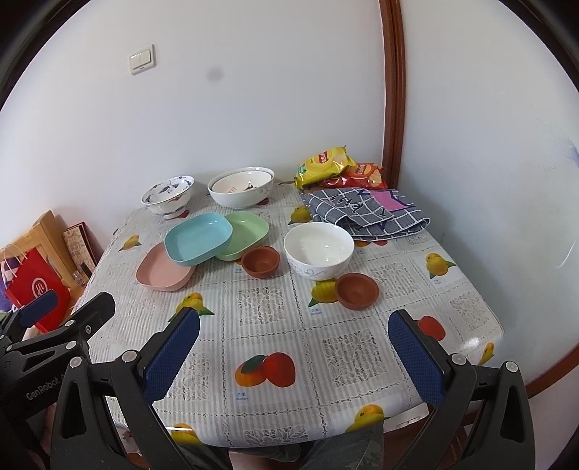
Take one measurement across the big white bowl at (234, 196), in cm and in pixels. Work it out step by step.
Actual span ~ 17.0 cm
Opposite edges: (210, 195), (273, 181)
Span in pixels = sqrt((273 - 210)**2 + (195 - 181)**2) = 65 px
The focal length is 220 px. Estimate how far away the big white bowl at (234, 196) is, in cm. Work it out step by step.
Depth = focal length * actual span / span in pixels = 220 * 17.0 / 65 = 57.5 cm
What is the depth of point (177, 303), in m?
0.360
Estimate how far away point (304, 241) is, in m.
0.426
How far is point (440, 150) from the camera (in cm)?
49.9
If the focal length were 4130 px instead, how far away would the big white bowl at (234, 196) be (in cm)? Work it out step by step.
Depth = focal length * actual span / span in pixels = 4130 * 17.0 / 65 = 1080.2 cm
